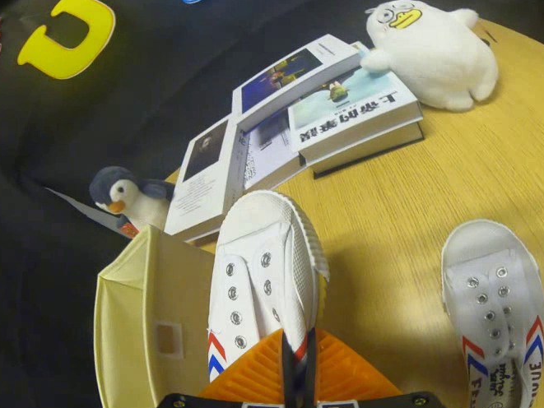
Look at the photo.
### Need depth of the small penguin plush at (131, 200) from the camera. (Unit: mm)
498 millimeters

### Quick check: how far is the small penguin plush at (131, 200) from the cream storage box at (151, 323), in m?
0.374 meters

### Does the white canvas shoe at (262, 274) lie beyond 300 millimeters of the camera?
no

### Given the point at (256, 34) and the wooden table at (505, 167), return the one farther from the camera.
the point at (256, 34)

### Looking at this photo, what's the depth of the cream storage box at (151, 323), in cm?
19.6 centimeters

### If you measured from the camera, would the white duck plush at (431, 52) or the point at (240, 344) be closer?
the point at (240, 344)

